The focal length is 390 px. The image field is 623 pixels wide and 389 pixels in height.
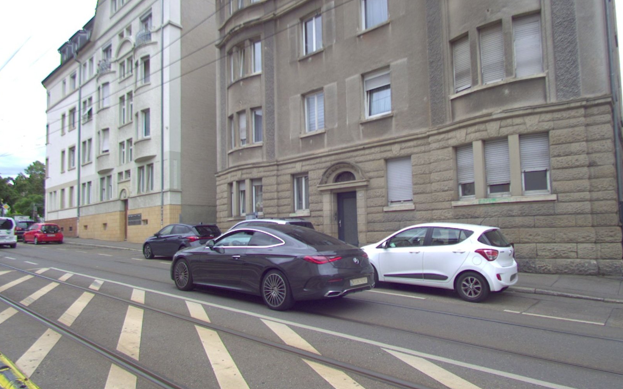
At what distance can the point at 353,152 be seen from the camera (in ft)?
47.5

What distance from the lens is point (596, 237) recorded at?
943 cm

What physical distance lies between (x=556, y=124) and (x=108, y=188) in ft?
90.8

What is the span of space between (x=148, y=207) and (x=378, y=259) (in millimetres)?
21037

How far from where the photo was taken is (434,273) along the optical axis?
7813 mm

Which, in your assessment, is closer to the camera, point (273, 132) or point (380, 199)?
point (380, 199)

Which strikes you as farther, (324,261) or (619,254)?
(619,254)

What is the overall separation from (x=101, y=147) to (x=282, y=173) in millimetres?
17962

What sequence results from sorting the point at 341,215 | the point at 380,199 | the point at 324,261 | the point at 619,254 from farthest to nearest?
the point at 341,215 > the point at 380,199 > the point at 619,254 > the point at 324,261

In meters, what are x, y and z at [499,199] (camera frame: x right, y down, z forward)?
(5.09, 0.13, 10.60)

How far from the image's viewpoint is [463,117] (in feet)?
38.1

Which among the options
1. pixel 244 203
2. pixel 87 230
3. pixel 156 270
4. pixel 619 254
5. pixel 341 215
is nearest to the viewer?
pixel 619 254

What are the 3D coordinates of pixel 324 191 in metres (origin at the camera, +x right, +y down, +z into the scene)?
(0.50, -0.10, 15.15)

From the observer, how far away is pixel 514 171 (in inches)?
413

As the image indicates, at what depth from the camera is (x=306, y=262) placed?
592 centimetres

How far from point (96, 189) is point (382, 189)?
79.6 ft

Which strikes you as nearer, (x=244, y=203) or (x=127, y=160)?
(x=244, y=203)

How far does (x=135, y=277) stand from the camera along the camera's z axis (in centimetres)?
1080

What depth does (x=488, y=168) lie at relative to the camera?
11.1 m

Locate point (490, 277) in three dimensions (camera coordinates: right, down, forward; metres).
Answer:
(3.27, 1.48, 7.11)

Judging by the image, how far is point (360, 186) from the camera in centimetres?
1398

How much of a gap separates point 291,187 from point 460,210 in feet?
24.2

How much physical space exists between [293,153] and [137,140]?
13.5 m
